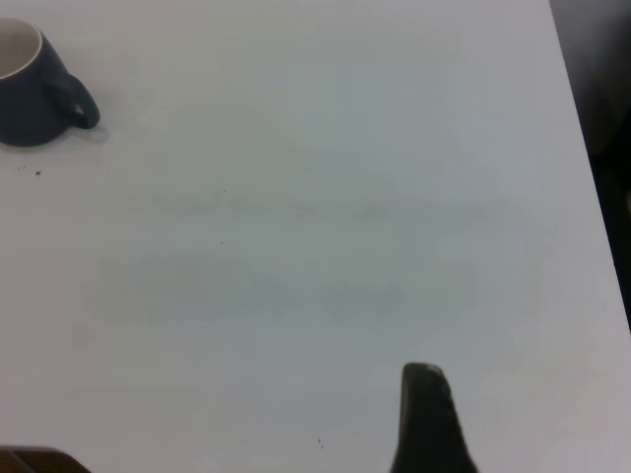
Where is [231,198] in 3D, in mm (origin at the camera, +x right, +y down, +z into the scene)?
(-72, -39, 547)

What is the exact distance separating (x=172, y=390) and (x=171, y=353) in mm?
30

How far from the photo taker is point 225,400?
45.7 centimetres

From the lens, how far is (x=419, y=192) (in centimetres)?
55.3

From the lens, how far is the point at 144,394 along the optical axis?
459 mm

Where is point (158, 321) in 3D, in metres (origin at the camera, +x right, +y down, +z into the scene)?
(-0.123, 0.065, 0.488)

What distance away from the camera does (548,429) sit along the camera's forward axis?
45.0 centimetres

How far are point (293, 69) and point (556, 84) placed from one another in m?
0.270

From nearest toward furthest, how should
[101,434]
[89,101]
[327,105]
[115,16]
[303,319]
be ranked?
[101,434] < [303,319] < [89,101] < [327,105] < [115,16]

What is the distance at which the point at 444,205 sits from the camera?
1.791 feet

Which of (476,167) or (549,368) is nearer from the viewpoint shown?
(549,368)

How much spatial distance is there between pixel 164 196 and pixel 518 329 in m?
0.327

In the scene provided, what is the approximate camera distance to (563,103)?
607 millimetres

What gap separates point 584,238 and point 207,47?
0.418 m

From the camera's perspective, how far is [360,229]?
533mm

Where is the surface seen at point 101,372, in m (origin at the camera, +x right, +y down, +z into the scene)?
(-0.161, 0.102, 0.467)

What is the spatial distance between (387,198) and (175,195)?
194 mm

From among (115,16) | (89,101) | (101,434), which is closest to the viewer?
(101,434)

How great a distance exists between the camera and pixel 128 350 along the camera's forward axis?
18.74 inches

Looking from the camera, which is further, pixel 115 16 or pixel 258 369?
pixel 115 16

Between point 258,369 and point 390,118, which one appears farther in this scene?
point 390,118

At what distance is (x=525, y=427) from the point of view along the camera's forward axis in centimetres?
45.1

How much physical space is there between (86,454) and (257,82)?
14.99 inches
